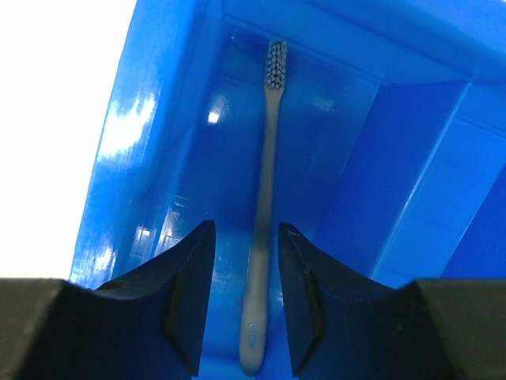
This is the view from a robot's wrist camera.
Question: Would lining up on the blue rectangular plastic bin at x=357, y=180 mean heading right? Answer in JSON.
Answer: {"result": true}

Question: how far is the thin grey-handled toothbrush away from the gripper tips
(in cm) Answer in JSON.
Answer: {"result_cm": 5.7}

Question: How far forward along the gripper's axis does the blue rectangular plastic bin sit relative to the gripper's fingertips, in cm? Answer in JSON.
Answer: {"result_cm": 1.7}

